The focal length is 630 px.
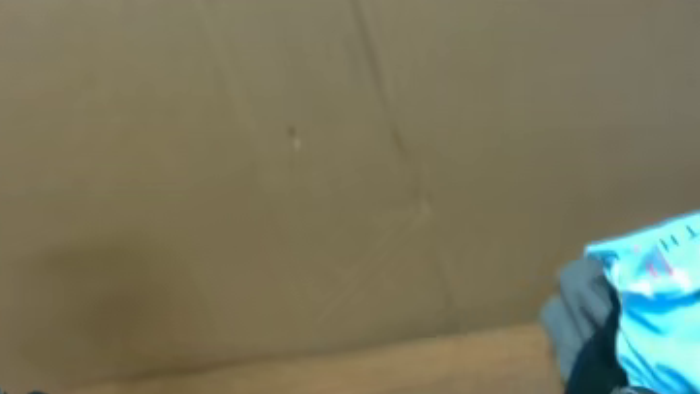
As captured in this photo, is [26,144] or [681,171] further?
[26,144]

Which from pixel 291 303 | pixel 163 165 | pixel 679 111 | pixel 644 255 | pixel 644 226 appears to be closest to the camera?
pixel 644 255

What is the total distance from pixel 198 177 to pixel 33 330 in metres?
0.34

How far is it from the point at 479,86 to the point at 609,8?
12.5 centimetres

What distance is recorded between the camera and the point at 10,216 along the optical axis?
2.386 ft

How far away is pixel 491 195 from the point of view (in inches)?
24.90

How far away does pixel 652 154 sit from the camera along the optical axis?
59.4cm

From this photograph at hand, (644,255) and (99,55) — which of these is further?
(99,55)

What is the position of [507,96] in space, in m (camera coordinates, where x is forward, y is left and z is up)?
(0.592, -0.144, 0.093)

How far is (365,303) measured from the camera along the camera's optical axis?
70.4cm

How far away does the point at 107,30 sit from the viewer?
617mm

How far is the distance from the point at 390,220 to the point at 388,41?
0.601ft

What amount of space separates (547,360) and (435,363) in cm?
10.9

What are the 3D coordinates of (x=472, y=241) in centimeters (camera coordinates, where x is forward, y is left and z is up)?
(65.5, -12.4, -4.5)

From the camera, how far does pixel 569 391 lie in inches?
18.87

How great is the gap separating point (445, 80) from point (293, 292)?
0.29 metres

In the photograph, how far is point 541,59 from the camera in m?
0.57

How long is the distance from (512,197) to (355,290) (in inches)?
7.76

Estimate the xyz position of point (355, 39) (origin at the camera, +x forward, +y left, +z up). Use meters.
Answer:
(0.590, -0.005, 0.147)

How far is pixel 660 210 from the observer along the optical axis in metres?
0.61

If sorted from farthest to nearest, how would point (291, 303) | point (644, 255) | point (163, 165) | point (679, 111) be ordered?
point (291, 303), point (163, 165), point (679, 111), point (644, 255)

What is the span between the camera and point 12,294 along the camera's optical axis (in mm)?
778
